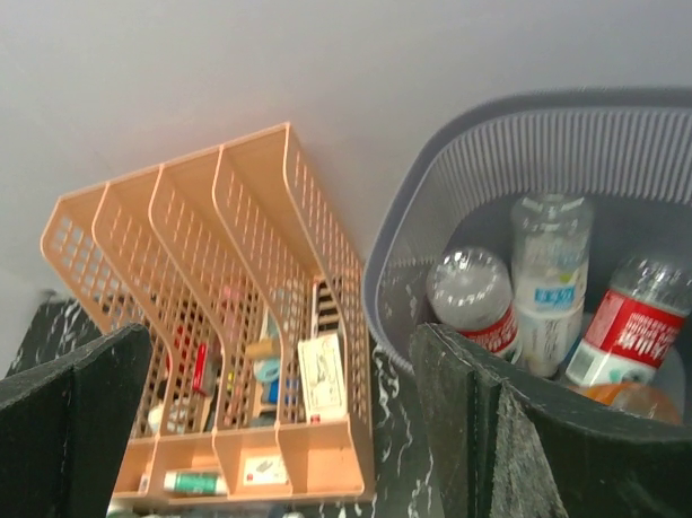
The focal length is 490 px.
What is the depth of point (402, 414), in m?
0.580
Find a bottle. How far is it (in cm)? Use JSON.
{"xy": [467, 281], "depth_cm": 38.6}
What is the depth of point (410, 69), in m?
0.482
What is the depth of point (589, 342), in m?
0.436
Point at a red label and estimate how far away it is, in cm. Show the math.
Location: (634, 330)
Opposite edges: (623, 357), (643, 304)
Span in the image = √((643 - 623)² + (357 - 304)²) = 57 px
Real span ≈ 4.7 cm
Distance from the camera = focal length × real span / span in the image = 490 × 4.7 / 57 = 40.4 cm
